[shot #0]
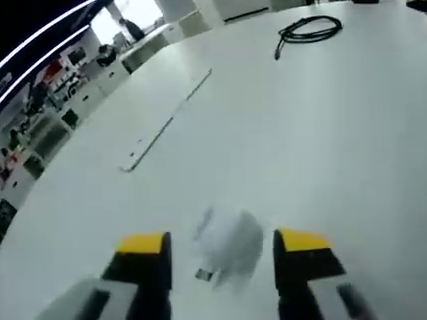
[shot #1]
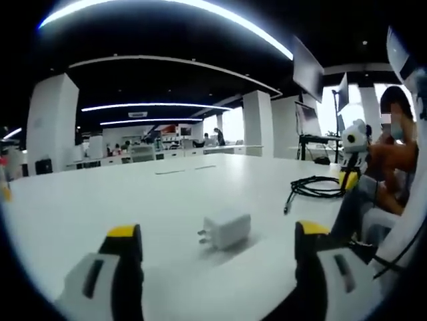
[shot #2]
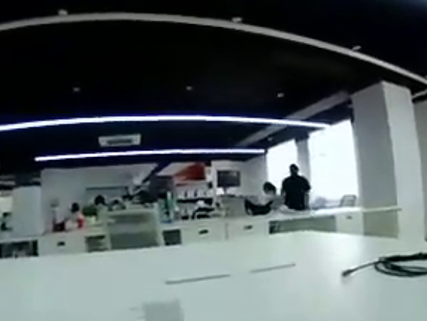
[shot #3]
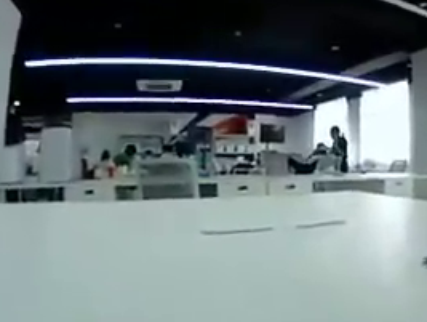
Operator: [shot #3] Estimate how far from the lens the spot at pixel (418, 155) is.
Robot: 4185 mm.
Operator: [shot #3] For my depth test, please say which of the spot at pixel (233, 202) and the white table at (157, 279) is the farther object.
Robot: The spot at pixel (233, 202).
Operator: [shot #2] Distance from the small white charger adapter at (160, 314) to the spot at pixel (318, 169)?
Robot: 5876 mm.
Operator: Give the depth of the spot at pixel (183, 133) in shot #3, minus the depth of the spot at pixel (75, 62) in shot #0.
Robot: 2402 mm.
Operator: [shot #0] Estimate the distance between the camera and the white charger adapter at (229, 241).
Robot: 154 mm.
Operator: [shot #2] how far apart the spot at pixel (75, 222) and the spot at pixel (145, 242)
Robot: 1192 mm.
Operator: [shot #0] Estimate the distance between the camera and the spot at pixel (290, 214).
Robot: 170 mm.
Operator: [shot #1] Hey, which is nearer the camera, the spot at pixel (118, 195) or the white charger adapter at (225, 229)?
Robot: The white charger adapter at (225, 229).
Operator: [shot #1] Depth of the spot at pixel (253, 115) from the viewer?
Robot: 4497 mm.
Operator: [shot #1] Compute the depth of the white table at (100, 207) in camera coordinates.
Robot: 217 mm.
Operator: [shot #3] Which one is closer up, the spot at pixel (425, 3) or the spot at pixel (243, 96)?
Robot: The spot at pixel (425, 3).
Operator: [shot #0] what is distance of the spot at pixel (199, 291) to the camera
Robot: 158 mm.
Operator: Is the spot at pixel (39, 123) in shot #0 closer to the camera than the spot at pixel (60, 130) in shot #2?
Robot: Yes.
